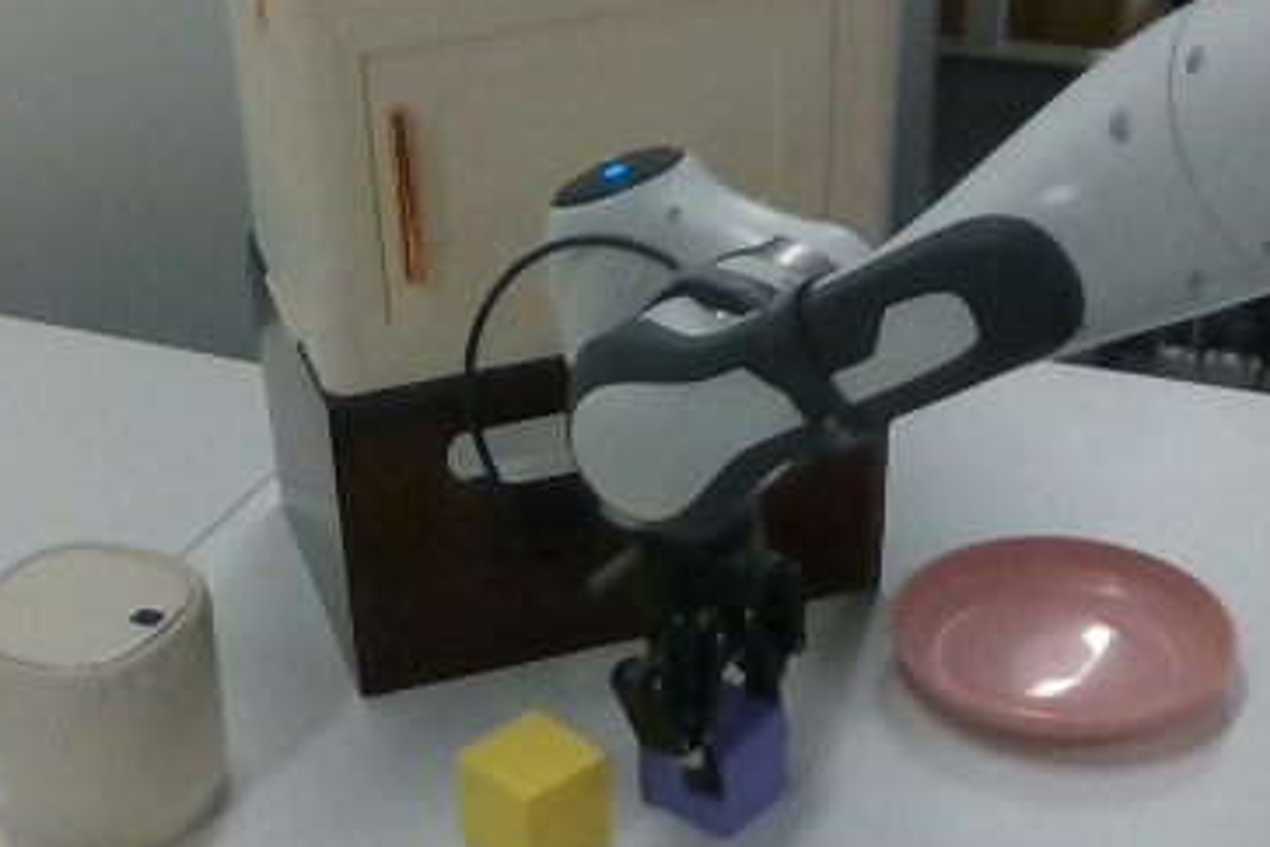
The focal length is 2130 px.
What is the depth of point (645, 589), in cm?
110.4
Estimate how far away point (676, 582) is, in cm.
108.9
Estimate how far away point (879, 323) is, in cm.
81.8
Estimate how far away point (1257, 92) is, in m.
0.718
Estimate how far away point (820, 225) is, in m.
0.976
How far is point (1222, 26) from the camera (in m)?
0.736
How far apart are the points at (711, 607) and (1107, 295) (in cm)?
35.0
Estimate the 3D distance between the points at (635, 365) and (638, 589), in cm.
22.7
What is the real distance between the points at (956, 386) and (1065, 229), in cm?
7.4
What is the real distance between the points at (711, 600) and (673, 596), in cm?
2.0
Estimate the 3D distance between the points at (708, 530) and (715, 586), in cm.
15.8
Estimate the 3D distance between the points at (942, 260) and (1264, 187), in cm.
11.5
